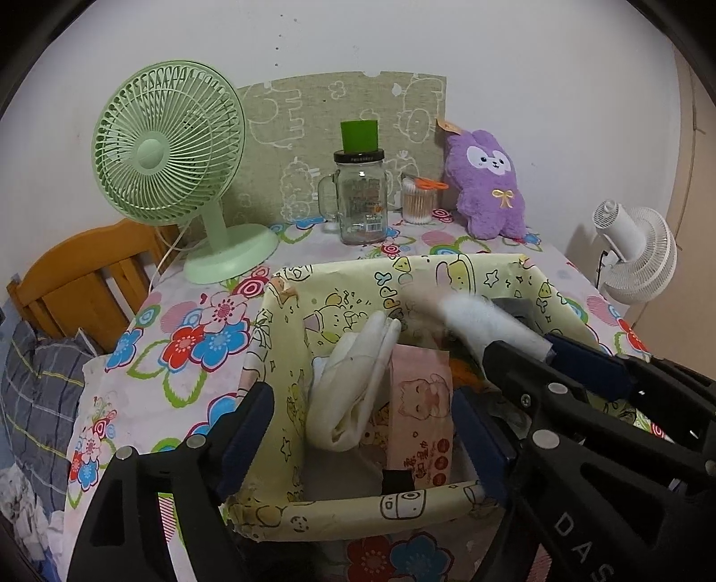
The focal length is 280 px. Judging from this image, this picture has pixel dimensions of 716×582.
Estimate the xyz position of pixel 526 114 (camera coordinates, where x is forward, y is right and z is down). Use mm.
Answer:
(391, 351, -420)

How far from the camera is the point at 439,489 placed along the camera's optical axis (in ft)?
0.251

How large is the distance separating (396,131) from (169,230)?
0.479 m

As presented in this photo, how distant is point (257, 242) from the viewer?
40.4 cm

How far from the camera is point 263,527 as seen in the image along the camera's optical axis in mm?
68

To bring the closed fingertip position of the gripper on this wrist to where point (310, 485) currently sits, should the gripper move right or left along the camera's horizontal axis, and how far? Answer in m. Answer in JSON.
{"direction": "left", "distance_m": 0.034}

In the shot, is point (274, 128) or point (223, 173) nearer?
point (223, 173)

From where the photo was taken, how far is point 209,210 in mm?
349

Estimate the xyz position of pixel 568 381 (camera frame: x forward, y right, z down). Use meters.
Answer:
(0.069, 0.068, 0.022)

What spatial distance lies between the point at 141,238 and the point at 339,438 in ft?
1.880

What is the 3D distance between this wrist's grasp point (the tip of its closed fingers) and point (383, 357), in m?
0.028

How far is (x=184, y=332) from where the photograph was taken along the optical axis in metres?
0.284

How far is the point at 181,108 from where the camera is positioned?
180 millimetres

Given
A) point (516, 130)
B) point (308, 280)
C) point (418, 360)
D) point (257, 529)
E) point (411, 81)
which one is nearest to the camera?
point (257, 529)

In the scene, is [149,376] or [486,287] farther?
[149,376]

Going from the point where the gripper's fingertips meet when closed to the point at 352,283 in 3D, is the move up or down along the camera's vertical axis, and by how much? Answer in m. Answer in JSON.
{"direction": "up", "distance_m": 0.055}

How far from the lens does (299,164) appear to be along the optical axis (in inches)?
17.34

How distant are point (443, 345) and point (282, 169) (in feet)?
1.431

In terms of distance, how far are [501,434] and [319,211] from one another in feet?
1.662

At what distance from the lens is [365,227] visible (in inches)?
15.23

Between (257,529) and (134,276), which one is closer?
(257,529)

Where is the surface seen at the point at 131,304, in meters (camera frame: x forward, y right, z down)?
(0.525, -0.590, -0.021)

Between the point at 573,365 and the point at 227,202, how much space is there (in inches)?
22.18

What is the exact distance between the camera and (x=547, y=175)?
48.6cm

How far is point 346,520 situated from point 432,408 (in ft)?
0.291

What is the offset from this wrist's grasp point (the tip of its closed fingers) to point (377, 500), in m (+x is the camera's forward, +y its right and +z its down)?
(-0.054, 0.006, 0.028)

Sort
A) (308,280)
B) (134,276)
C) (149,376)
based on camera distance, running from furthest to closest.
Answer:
(134,276) → (149,376) → (308,280)
